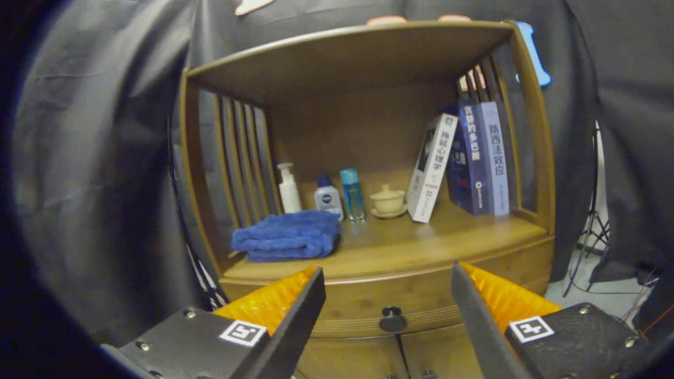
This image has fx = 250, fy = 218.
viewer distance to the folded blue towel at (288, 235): 410 mm
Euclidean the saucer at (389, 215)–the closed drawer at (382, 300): 268 mm
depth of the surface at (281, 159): 695 mm
